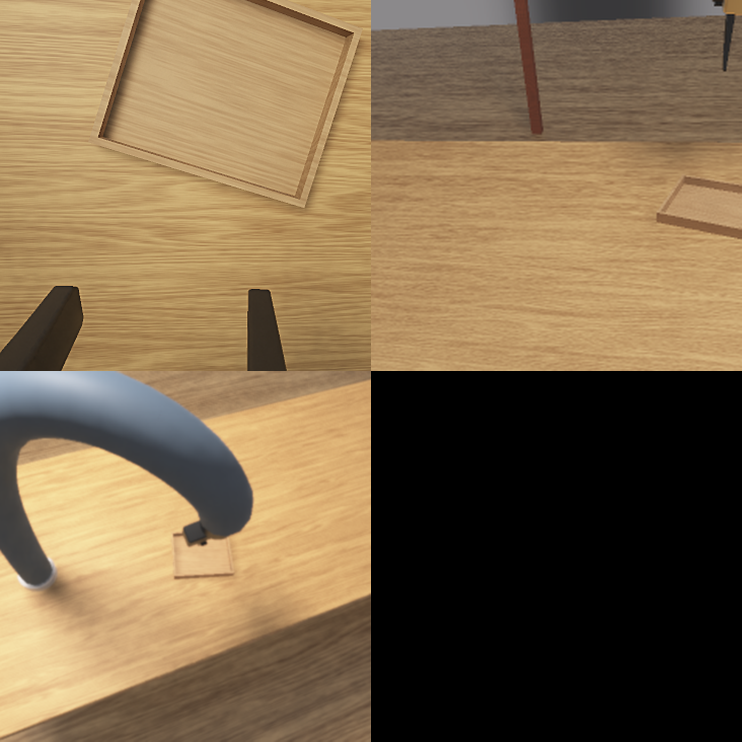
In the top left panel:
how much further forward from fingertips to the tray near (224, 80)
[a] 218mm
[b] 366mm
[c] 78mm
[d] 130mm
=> [a] 218mm
